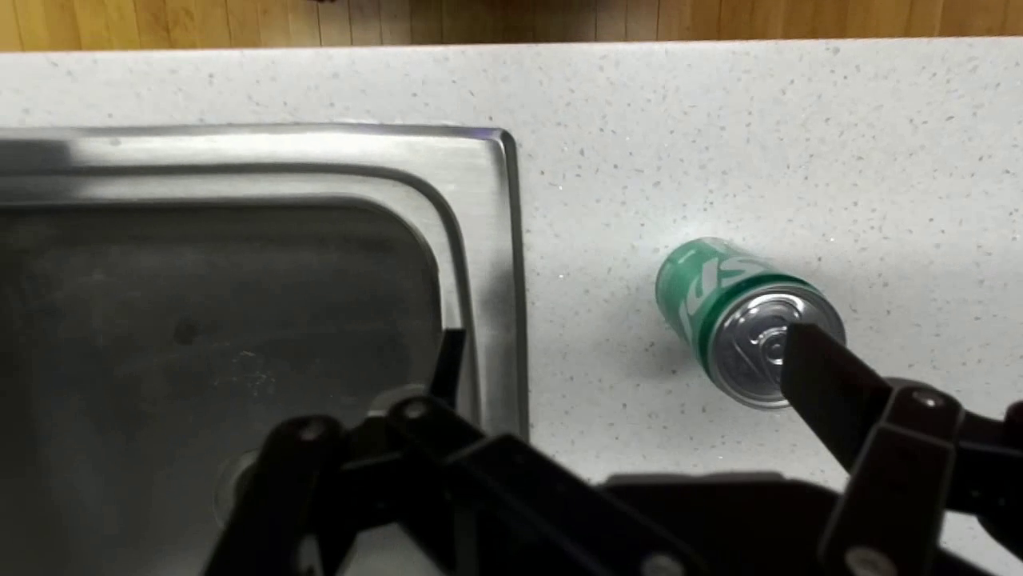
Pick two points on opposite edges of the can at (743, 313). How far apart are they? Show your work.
Real size ≈ 5.0 cm
Opposite edges: (699, 362), (782, 272)
Size in the image = √((782 - 699)² + (362 - 272)²) = 122 px
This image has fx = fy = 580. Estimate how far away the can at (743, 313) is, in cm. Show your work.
Depth = focal length × real size / size in the image = 580 × 5.0 / 122 = 23.8 cm
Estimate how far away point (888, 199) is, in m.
0.320
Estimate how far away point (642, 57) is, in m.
0.305
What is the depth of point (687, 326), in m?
0.267
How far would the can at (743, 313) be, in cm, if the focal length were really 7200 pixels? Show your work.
Depth = focal length × real size / size in the image = 7200 × 5.0 / 122 = 295.1 cm
